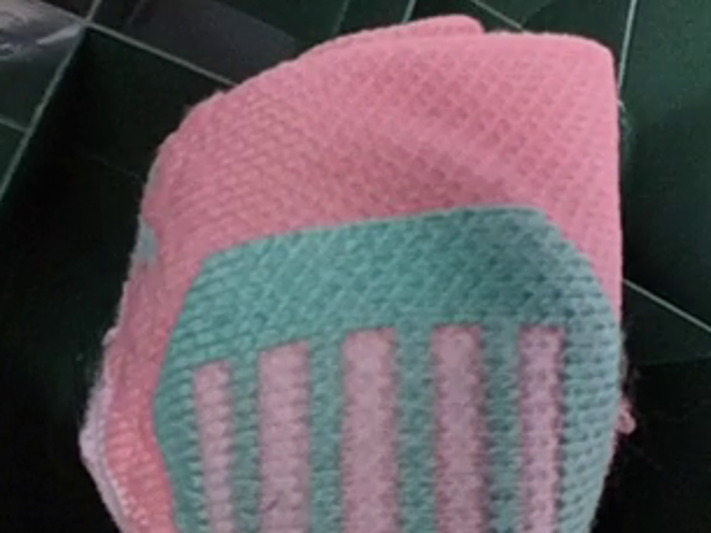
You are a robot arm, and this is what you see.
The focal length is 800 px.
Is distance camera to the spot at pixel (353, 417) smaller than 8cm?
yes
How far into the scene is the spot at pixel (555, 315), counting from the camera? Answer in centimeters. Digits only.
6.5
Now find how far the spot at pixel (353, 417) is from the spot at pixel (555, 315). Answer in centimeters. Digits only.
1.9
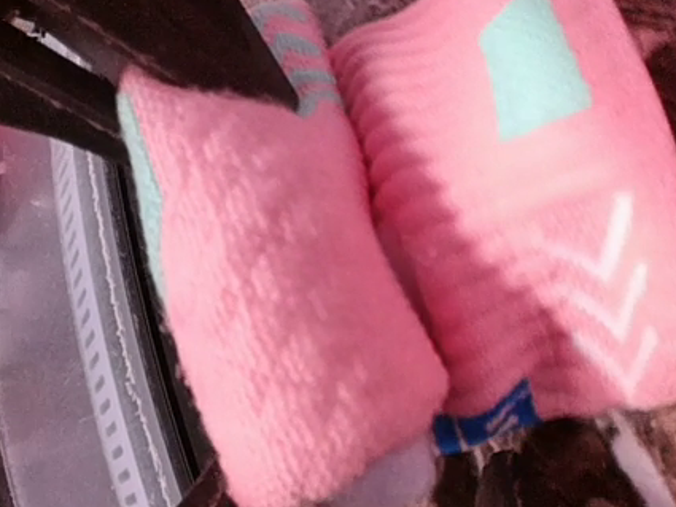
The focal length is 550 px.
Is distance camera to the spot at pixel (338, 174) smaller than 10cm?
yes
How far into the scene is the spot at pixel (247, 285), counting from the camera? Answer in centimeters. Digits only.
6.4
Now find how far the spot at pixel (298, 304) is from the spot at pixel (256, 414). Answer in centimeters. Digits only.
1.4
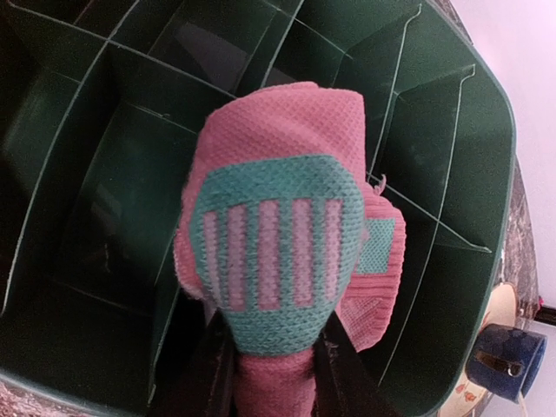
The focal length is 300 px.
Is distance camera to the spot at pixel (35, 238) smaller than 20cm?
yes
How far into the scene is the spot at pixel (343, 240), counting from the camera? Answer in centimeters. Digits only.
6.6
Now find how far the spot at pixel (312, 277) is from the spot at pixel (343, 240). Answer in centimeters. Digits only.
1.1
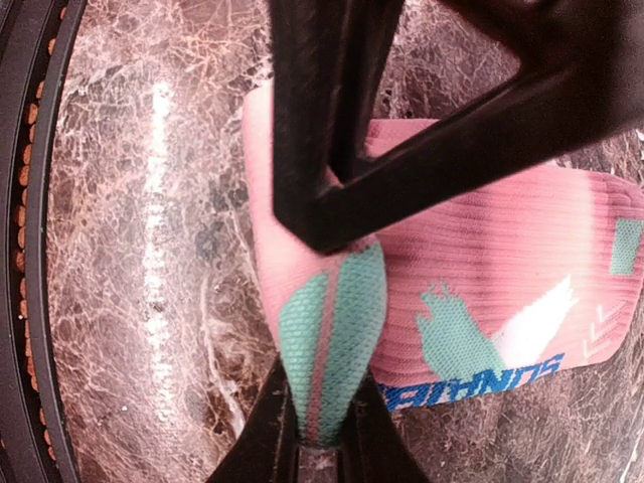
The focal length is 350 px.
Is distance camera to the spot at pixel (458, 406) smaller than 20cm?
yes
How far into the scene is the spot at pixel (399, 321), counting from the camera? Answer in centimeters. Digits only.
8.9
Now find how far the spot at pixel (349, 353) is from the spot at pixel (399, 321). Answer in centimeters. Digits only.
2.7
